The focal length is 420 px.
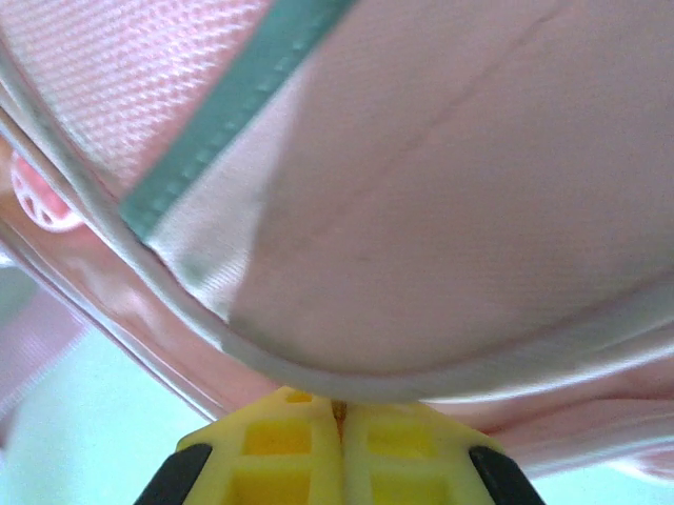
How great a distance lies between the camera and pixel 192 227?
90 mm

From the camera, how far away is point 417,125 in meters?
0.075

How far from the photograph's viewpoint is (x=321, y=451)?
62 millimetres

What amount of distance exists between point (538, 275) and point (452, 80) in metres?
0.038

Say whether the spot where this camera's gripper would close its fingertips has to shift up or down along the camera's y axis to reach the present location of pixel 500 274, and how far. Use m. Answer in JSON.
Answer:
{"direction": "up", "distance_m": 0.030}

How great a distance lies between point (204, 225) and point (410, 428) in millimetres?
58

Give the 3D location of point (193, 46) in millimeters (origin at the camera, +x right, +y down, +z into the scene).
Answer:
(-28, -40, 80)

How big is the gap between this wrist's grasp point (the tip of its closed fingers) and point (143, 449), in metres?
0.131

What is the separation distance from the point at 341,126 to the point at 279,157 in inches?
0.54

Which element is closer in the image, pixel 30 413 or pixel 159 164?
pixel 159 164

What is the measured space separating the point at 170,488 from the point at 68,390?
0.156m

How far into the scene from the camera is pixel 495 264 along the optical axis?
0.077 metres

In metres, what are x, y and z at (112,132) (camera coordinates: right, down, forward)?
(-0.048, -0.026, 0.088)

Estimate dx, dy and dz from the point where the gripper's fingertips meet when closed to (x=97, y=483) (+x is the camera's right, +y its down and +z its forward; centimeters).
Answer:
(-10.6, 6.9, 8.7)

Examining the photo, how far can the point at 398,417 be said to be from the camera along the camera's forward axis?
73 millimetres

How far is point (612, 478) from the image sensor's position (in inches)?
7.00

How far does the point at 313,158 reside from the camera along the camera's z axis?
0.266ft

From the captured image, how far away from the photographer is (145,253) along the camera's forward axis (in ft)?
0.316

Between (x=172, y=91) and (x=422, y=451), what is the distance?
3.25 inches

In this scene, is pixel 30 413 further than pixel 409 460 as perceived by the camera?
Yes

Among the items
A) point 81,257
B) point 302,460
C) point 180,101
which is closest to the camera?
point 302,460

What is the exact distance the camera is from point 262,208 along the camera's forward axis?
0.281 ft

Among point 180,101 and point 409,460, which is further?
point 180,101

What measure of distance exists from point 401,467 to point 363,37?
7.1 centimetres

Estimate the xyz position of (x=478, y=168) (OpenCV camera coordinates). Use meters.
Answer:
(0.026, -0.015, 0.074)

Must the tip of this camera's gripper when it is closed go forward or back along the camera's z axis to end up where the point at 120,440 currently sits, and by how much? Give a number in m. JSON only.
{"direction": "forward", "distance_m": 0.084}

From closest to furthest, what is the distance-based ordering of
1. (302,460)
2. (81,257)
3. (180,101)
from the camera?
(302,460) < (180,101) < (81,257)
